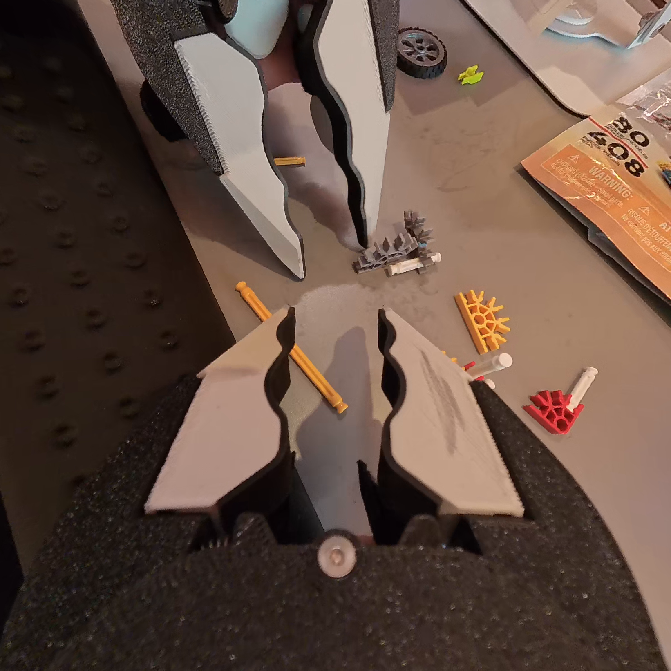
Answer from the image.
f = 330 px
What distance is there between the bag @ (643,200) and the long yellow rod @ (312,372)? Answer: That's roughly 25.1 centimetres.
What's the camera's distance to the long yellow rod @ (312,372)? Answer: Somewhere near 16.5 centimetres.
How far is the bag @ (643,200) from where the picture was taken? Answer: Roughly 22.2 centimetres.
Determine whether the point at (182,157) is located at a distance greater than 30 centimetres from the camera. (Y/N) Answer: N
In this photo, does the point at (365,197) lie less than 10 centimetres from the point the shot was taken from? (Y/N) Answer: N
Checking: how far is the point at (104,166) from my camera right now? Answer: The camera is 17.1 centimetres from the point at (104,166).
